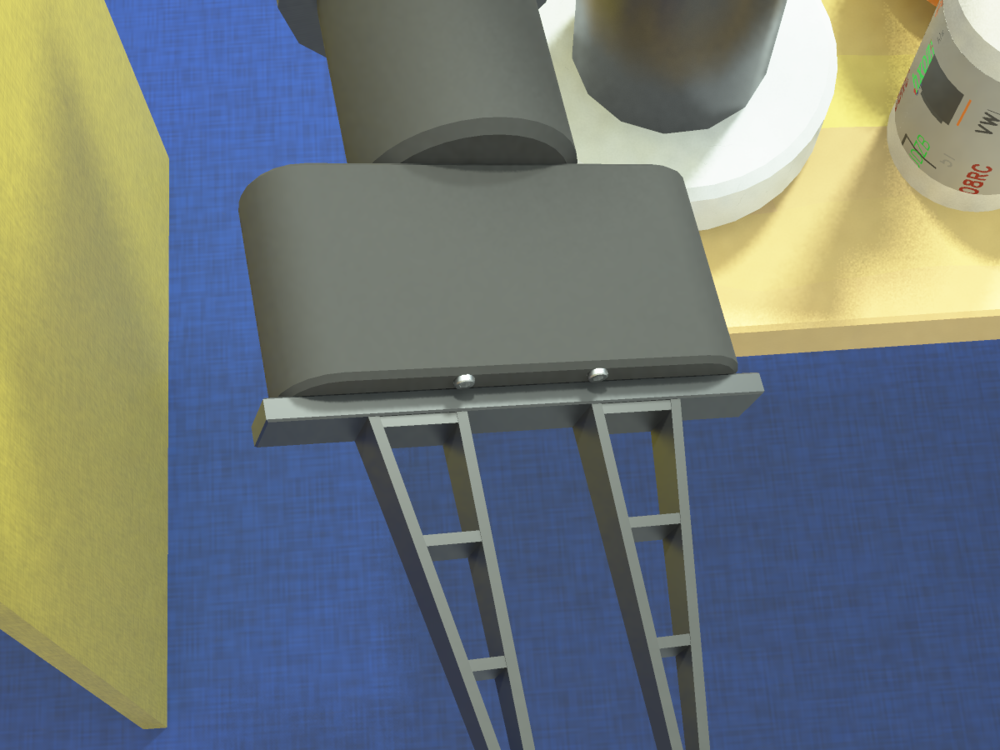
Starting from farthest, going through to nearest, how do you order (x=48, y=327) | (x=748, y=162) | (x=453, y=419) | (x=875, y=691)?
(x=875, y=691) > (x=48, y=327) > (x=748, y=162) > (x=453, y=419)

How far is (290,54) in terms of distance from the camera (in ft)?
5.207

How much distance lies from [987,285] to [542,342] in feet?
1.041

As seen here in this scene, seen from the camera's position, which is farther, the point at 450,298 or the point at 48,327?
the point at 48,327

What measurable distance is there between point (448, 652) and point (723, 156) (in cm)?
32.0

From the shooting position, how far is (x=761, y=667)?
136.8 centimetres

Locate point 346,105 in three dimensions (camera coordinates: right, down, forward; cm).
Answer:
(-3.9, -6.8, 40.5)

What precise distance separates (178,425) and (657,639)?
1134mm

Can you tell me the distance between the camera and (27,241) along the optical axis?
1016mm

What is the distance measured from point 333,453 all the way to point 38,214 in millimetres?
455

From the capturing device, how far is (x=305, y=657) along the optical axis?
1.372 meters

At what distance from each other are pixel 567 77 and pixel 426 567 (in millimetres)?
322

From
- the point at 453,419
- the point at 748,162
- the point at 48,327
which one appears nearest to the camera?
the point at 453,419

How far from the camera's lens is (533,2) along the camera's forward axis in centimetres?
41.9

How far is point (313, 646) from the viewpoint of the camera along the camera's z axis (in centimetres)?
137.6

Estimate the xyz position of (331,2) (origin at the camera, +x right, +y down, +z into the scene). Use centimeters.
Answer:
(-4.4, -9.7, 41.5)

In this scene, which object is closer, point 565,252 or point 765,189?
point 565,252

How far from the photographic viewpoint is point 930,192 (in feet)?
2.108

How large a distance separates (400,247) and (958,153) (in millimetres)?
312

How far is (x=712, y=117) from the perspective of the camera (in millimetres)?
612

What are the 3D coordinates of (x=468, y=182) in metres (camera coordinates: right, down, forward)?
(-0.008, -0.047, 0.391)

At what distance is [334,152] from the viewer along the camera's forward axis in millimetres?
1547
